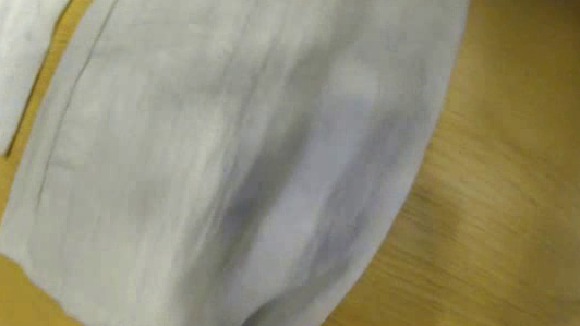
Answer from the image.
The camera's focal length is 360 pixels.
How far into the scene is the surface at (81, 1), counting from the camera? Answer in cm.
21.1 cm
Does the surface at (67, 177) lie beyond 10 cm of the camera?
Yes
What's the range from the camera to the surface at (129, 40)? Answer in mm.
174 mm
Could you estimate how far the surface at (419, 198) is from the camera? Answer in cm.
12.8 cm
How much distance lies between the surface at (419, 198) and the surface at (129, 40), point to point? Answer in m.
0.174 m
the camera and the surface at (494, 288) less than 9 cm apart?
No
